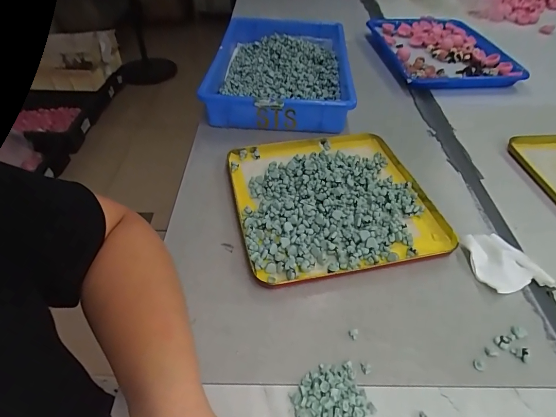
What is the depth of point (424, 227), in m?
0.46
